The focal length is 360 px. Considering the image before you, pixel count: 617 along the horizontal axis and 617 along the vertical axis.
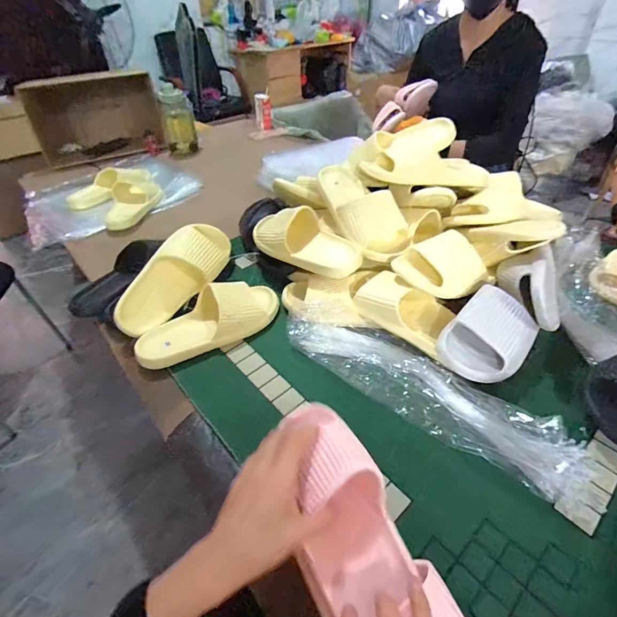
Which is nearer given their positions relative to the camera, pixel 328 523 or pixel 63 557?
pixel 328 523

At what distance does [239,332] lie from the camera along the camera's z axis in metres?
0.605

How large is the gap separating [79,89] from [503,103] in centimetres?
126.2

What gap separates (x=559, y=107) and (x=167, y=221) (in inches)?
85.21

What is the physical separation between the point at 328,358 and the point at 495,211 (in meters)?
0.446

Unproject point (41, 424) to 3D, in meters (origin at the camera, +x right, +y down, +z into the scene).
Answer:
(-0.919, 0.399, 1.243)

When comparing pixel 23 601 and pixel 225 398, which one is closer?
pixel 225 398

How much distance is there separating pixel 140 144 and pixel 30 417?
1.024m

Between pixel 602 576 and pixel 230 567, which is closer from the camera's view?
pixel 230 567

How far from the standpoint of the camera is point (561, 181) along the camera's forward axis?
221.6 cm

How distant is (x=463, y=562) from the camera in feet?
1.230

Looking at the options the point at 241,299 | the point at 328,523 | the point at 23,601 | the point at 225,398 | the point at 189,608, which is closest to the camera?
the point at 189,608

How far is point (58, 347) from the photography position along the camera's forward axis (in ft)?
4.637

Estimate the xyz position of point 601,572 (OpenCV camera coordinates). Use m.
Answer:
(0.299, 0.269, 0.367)

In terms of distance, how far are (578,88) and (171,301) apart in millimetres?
2576

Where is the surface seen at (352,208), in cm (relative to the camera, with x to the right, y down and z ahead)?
(8.0, -18.0, 65.0)

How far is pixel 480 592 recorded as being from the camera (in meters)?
0.357

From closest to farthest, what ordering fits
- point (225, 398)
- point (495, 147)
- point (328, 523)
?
1. point (328, 523)
2. point (225, 398)
3. point (495, 147)

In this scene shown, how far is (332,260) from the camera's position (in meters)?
0.696

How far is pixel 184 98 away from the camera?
1.235 metres

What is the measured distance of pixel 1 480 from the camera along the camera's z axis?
3.492 ft

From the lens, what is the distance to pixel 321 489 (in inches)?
13.43

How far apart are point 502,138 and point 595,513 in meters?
1.106
